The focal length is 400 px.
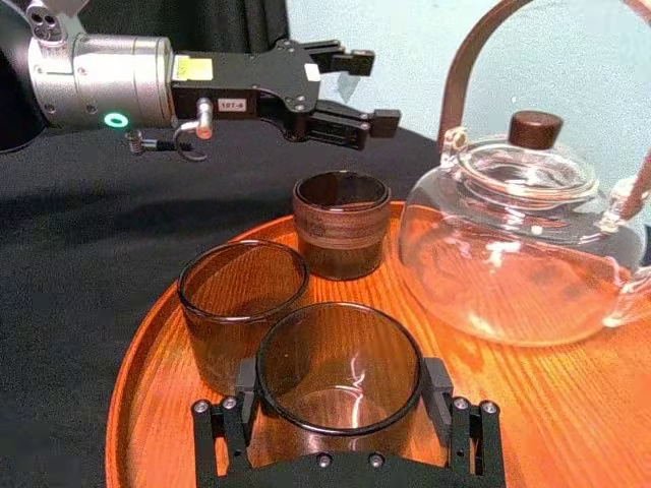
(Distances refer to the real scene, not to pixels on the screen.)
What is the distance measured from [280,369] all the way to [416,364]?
0.06 meters

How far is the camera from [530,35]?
435 mm

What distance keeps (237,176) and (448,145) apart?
0.28 metres

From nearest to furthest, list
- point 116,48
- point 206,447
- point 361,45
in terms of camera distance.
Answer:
point 206,447 → point 116,48 → point 361,45

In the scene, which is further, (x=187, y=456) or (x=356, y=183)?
(x=356, y=183)

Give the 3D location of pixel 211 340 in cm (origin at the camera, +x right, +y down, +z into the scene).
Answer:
(-5.6, 4.3, 19.1)

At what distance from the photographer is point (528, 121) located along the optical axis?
0.22 metres

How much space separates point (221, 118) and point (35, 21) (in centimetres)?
11.2

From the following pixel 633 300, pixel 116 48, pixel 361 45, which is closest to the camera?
pixel 633 300

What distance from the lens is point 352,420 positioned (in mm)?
189

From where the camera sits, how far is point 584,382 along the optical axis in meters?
0.22

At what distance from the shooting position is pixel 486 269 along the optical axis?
232mm

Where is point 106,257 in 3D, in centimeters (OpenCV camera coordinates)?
(-18.8, 0.6, 33.8)

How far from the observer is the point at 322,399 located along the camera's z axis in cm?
19.8

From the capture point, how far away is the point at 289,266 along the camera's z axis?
230 mm

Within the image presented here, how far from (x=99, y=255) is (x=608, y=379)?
37.9cm

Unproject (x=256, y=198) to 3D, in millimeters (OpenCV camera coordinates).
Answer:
(-75, -55, 428)

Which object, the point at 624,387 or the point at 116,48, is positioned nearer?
the point at 624,387

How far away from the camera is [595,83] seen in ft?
1.29

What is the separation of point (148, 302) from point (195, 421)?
0.546 ft

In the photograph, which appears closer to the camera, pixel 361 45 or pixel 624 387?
pixel 624 387

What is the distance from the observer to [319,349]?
0.19 metres

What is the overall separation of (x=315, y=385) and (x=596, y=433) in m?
0.14
